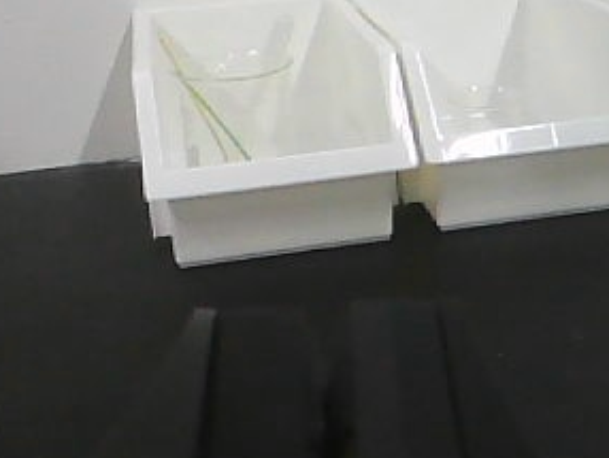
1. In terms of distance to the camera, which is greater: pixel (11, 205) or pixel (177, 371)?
Pixel (11, 205)
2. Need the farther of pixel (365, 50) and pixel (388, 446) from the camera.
Pixel (365, 50)
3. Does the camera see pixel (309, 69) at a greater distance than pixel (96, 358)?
Yes
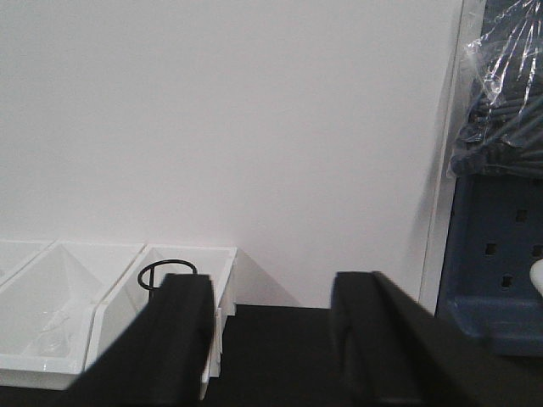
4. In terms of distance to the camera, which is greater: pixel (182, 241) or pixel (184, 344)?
Pixel (182, 241)
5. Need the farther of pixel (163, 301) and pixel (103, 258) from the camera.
Pixel (103, 258)
